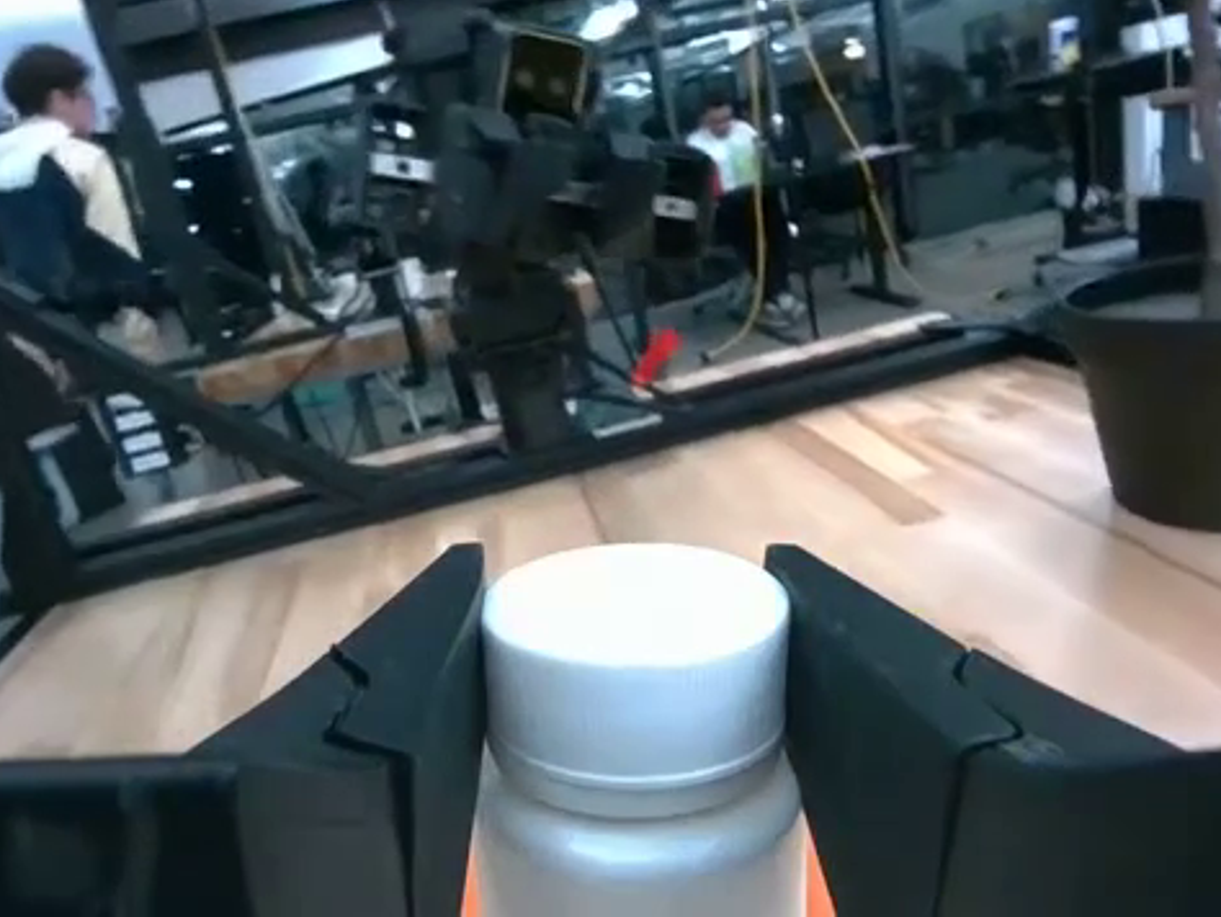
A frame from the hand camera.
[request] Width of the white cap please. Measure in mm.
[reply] To fit around the white cap, the fingers should spread 31 mm.
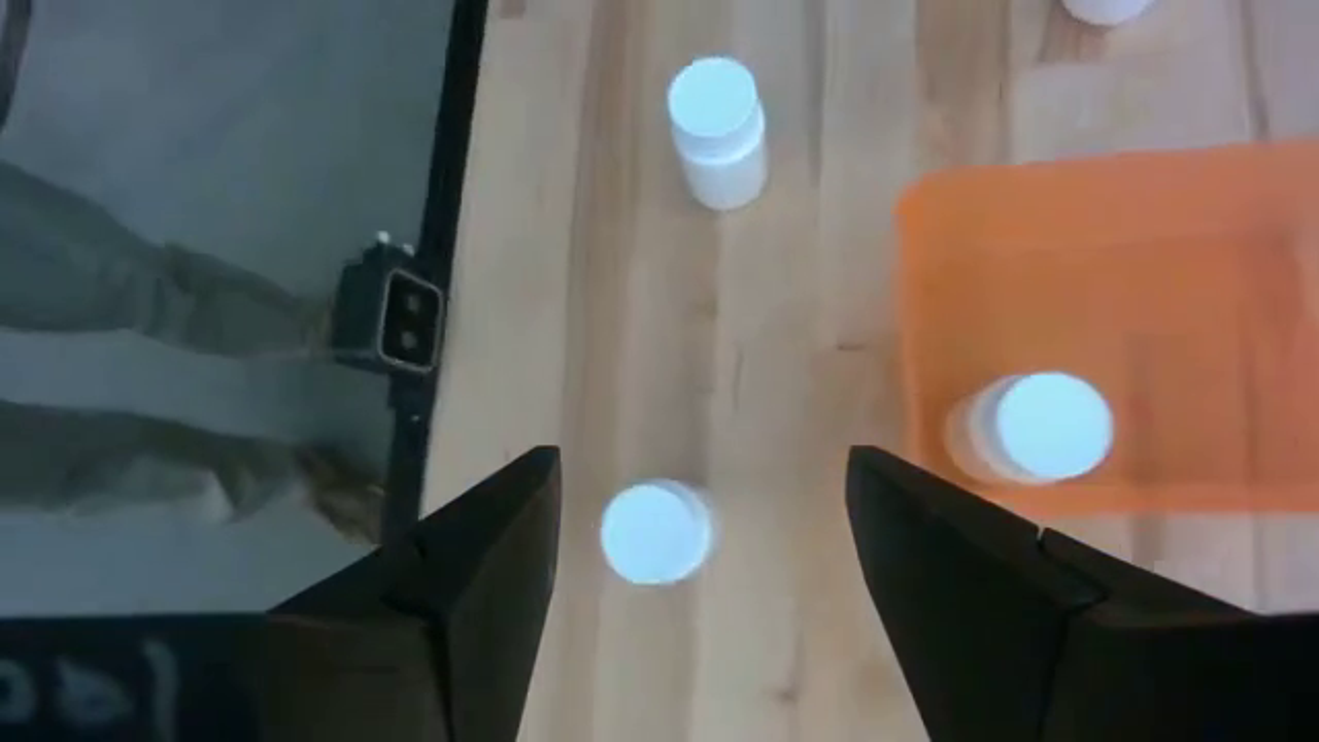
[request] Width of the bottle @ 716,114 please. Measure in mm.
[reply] To fit around the bottle @ 716,114, the fingers should spread 38 mm.
